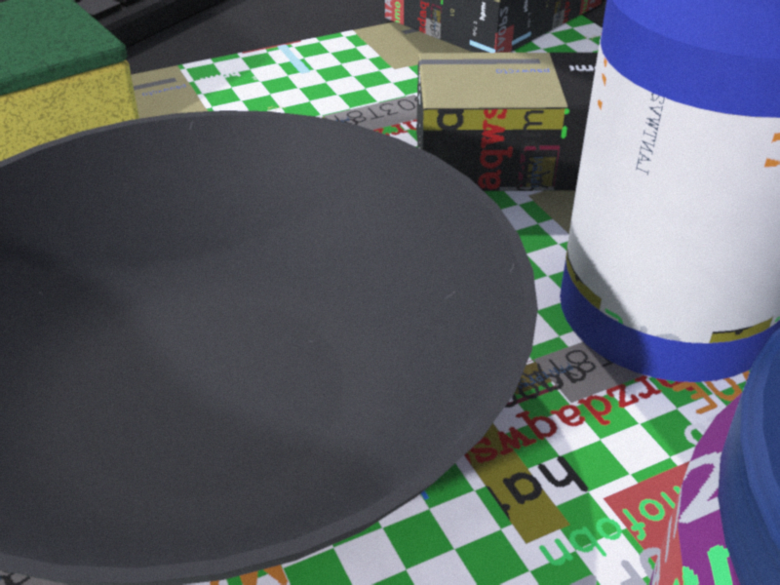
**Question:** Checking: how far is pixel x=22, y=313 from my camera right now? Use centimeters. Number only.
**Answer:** 25.5

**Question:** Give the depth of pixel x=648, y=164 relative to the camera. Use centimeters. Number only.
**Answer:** 22.0

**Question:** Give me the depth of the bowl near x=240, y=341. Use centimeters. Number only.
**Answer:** 26.1

